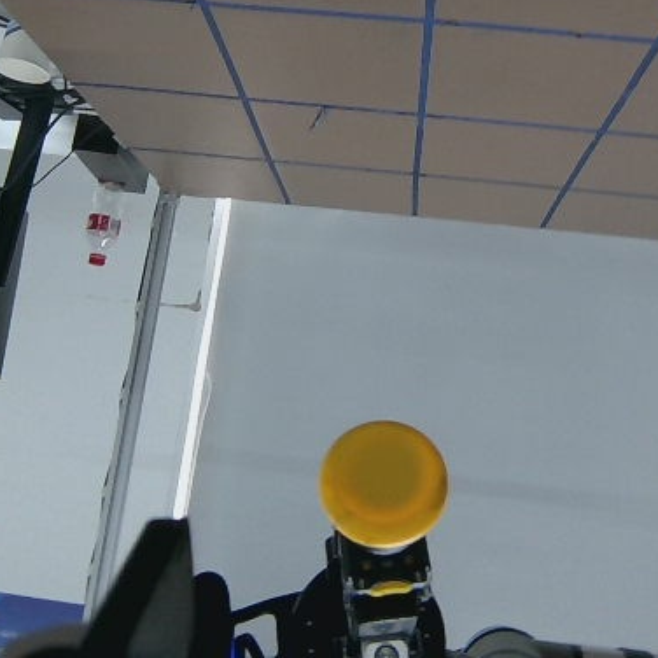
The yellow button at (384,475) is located 154 mm from the end effector's fingertips.
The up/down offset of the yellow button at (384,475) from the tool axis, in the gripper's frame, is 49 mm down.
